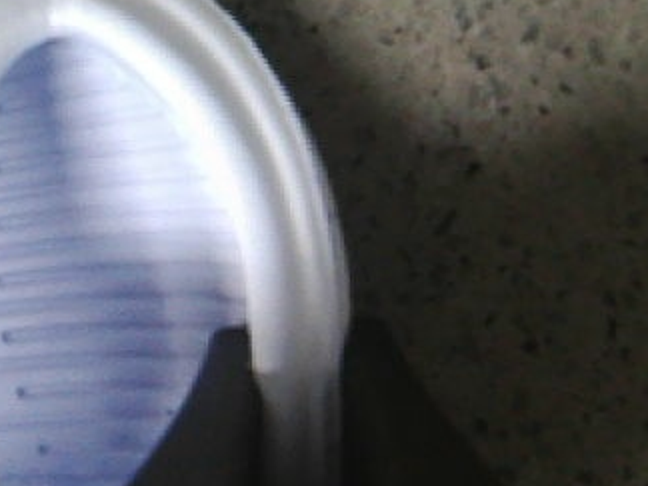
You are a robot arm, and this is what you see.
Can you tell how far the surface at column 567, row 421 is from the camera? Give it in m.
0.133 m
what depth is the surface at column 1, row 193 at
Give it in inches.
5.4 in
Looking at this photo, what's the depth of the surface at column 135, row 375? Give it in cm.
13.7 cm
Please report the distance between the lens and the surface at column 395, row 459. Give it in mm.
86 mm
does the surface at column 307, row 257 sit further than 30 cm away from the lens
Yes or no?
no
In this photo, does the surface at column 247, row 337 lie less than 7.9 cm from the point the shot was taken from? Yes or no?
no
